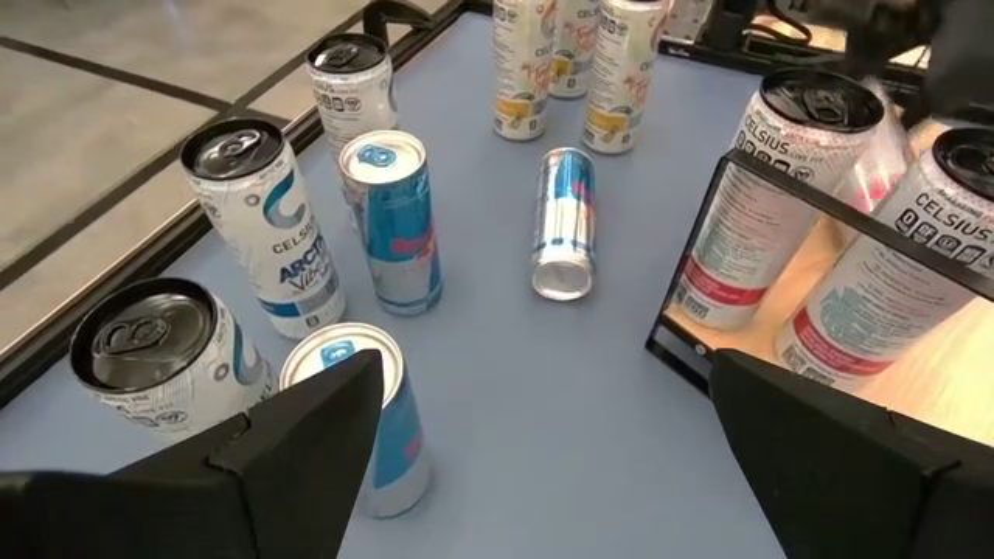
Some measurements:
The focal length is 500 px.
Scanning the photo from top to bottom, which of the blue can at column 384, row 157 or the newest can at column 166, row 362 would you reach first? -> the blue can
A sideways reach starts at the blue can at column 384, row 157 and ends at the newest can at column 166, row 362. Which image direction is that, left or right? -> left
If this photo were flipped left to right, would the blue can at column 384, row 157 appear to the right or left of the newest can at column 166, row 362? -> left
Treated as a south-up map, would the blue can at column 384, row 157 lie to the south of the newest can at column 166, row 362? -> yes
